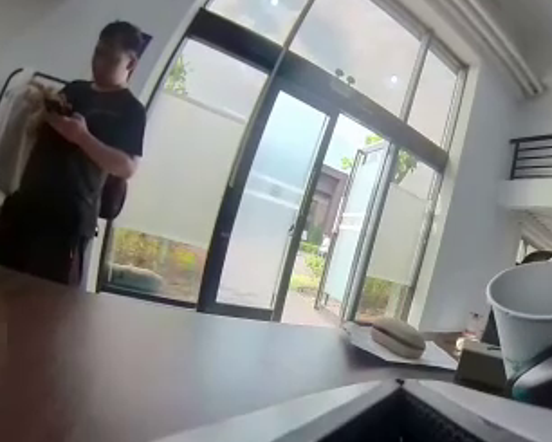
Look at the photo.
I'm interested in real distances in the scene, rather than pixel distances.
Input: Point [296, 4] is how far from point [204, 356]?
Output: about 343 cm
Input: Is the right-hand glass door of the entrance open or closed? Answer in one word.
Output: Open
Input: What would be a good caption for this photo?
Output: A man stands looking down at something in his hands, beyond a table in a room with tall glass doors.
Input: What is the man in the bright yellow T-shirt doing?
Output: The man's T-shirt is dark rather than bright yellow, and he is looking down at something he's holding.
